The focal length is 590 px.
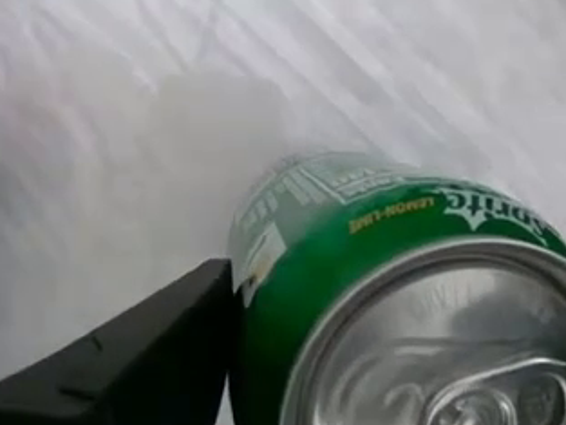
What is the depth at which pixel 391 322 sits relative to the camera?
7.9 centimetres

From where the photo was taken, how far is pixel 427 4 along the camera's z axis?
0.634 feet

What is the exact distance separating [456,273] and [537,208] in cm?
14.4

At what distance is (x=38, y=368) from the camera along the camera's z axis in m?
0.070

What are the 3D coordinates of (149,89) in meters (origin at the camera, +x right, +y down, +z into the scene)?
(-0.042, -0.039, 0.193)

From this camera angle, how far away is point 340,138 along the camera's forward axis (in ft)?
0.650

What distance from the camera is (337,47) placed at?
19.4cm

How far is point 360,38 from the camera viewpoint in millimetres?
194

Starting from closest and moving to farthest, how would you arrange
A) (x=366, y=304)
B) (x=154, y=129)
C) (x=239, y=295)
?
(x=366, y=304), (x=239, y=295), (x=154, y=129)

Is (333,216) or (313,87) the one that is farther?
(313,87)

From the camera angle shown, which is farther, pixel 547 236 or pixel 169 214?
pixel 169 214

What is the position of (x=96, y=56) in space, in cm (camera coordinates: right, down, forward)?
(-5.7, -4.8, 19.0)

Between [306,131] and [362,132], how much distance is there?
0.019 m

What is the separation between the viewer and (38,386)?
0.219 feet

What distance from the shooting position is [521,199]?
0.671 ft

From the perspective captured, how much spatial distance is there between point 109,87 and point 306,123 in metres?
0.063

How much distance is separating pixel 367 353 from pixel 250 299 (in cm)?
2.4

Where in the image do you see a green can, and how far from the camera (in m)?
[416,346], 0.080 m
